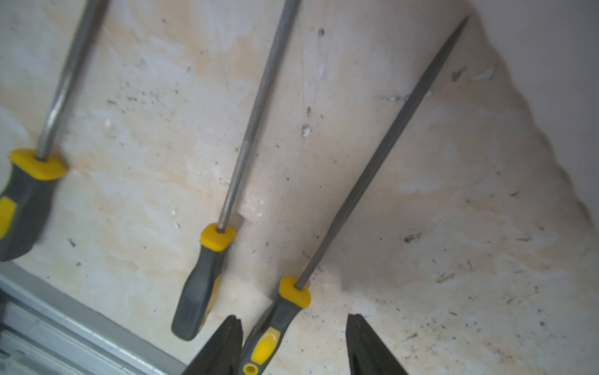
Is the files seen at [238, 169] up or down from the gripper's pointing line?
up
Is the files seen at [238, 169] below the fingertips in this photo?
no
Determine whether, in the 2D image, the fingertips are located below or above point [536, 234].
below
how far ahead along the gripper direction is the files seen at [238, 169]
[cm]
about 2.3 centimeters
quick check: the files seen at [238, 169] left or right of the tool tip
left
